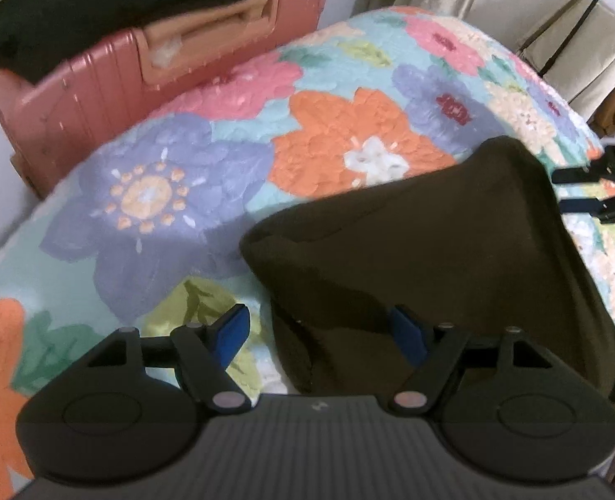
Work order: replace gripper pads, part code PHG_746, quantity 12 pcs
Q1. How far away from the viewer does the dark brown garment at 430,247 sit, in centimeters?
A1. About 19.7 cm.

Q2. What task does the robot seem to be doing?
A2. Handling or folding a piece of cloth

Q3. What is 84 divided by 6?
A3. 14

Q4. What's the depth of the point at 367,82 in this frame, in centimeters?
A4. The camera is 27.2 cm from the point at 367,82.

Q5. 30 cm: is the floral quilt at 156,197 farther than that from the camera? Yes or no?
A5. no

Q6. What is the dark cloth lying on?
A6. The dark cloth is lying on a flower-patterned fabric.

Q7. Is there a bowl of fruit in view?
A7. No, there isn't.

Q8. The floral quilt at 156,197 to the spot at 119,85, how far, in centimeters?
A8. Roughly 11.7 cm in a straight line.

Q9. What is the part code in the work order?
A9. PHG_746

